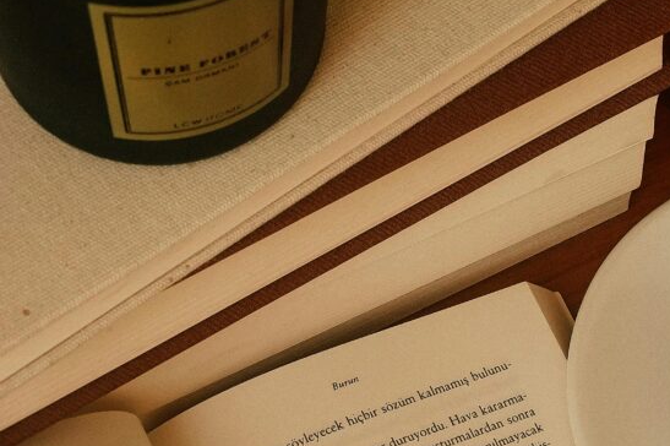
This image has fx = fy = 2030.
How far does the candle label @ [196, 59] extend at its longest?
1: 12.6 centimeters 2: 4.6 centimeters 3: 7.6 centimeters
=> 2
How far from the camera would you say the candle label @ [196, 59] is?
1: 46.1 centimeters 2: 27.2 centimeters
=> 1
